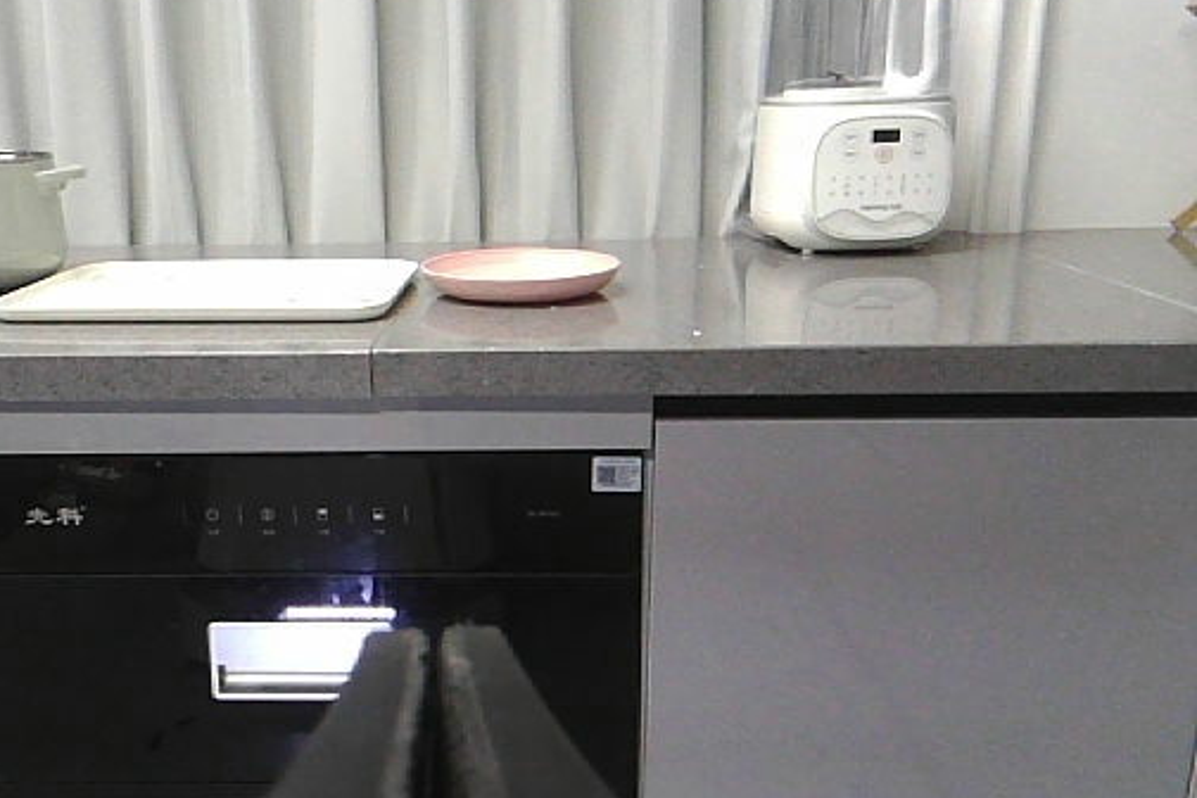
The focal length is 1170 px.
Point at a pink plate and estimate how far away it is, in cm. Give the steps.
Position in the image: (540, 274)
Endpoints: (423, 275), (613, 275)
Size in pixels = 613 - 423 = 190 px
Physical size ≈ 19.0 cm
Depth = focal length * physical size / size in pixels = 1170 * 19.0 / 190 = 117.0 cm
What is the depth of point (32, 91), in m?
1.573
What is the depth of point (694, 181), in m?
1.529
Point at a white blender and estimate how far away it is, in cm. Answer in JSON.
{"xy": [856, 108], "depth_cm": 129.6}
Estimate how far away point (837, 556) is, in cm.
96.1
